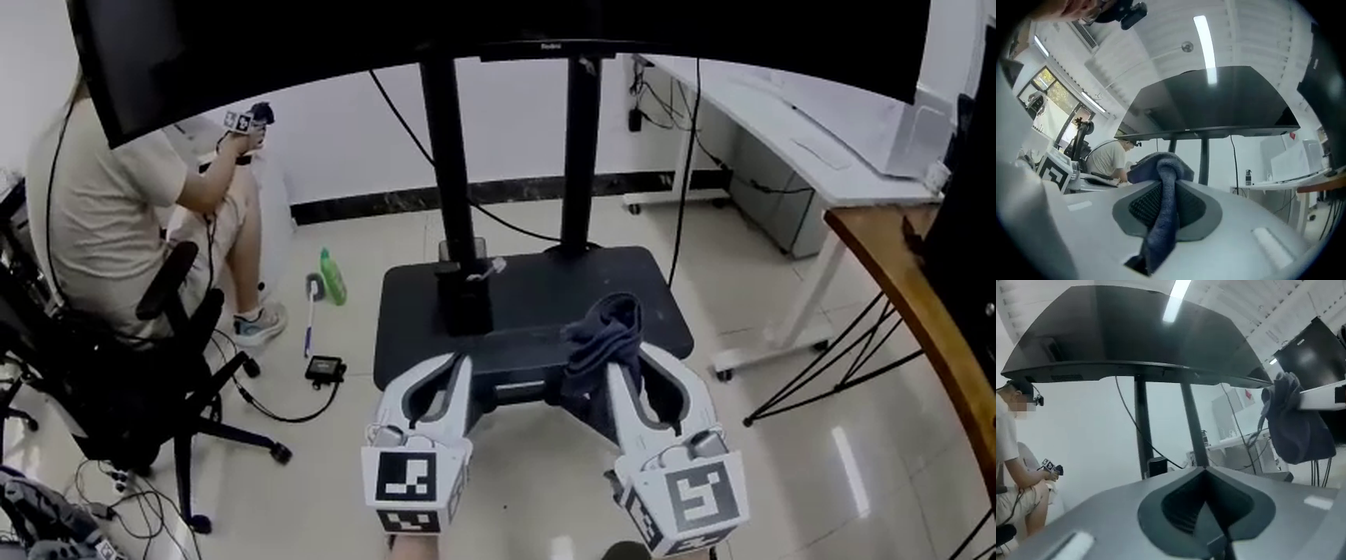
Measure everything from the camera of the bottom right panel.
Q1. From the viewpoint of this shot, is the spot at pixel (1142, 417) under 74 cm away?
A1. Yes

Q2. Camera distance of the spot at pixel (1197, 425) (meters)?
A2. About 0.39 m

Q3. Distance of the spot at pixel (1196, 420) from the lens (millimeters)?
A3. About 397 mm

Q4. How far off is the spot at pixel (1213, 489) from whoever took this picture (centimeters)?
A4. About 8 cm

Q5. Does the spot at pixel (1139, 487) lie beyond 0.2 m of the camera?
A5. No

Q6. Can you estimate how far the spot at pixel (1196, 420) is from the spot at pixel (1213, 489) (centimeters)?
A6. About 32 cm

